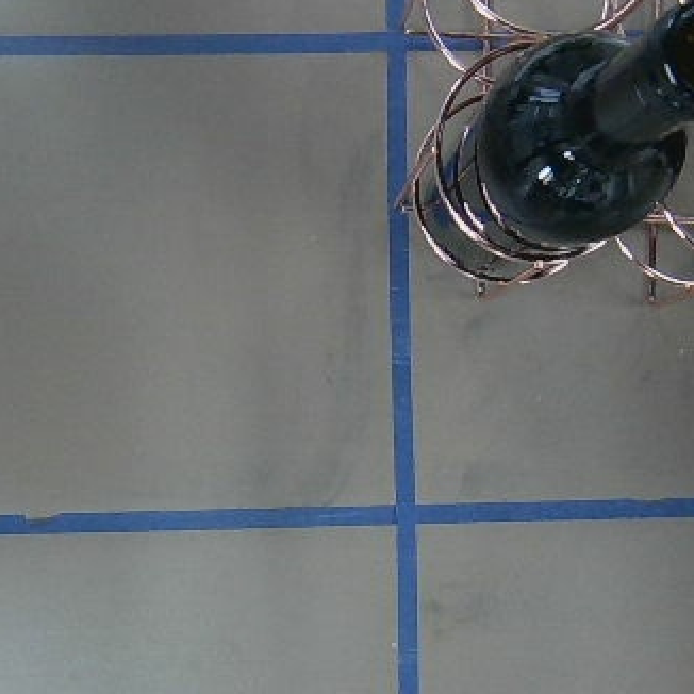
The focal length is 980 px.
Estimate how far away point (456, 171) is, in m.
0.397
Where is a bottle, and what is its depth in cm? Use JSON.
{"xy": [569, 152], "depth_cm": 31.6}
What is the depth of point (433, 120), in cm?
49.8
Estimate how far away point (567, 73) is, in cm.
31.9
